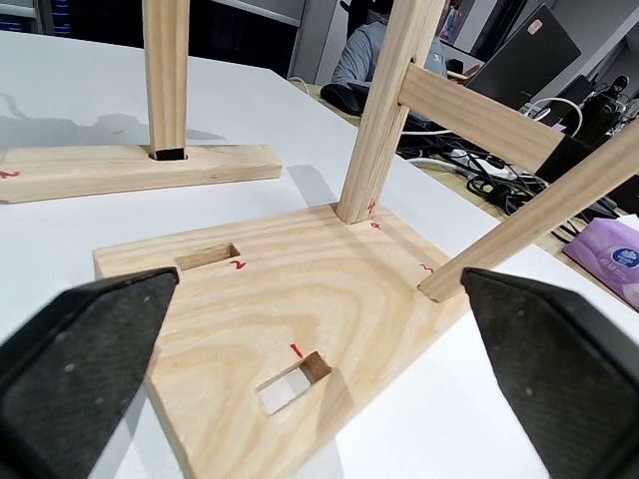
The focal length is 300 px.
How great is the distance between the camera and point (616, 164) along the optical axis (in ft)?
0.451

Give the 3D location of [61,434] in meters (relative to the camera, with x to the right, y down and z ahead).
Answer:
(-0.045, 0.031, 0.052)

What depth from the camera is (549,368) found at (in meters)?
0.060

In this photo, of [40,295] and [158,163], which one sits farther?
[158,163]

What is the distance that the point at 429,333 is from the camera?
18.8 cm

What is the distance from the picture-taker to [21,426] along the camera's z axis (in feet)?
0.144

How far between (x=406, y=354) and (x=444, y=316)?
5.1 centimetres

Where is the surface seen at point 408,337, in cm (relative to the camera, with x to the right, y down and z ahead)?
(5.3, 4.8, 18.1)

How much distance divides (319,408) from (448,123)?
185 mm

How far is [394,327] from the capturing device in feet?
0.600

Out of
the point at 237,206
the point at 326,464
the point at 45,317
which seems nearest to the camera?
the point at 45,317

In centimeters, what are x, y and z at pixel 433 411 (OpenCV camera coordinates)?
(6.7, 9.1, 17.8)

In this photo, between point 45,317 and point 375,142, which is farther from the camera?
point 375,142

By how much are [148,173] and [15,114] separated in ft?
0.520

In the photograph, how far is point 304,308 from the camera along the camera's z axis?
0.173 meters

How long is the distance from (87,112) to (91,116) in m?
0.011

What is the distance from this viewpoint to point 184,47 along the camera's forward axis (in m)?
0.206

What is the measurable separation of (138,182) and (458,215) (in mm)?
365

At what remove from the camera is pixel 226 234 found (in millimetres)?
197

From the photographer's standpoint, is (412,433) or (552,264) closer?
(412,433)

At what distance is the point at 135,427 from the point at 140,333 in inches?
3.31

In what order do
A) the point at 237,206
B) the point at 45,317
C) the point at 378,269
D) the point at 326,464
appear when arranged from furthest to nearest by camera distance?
the point at 237,206
the point at 378,269
the point at 326,464
the point at 45,317

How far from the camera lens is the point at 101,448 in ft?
0.200
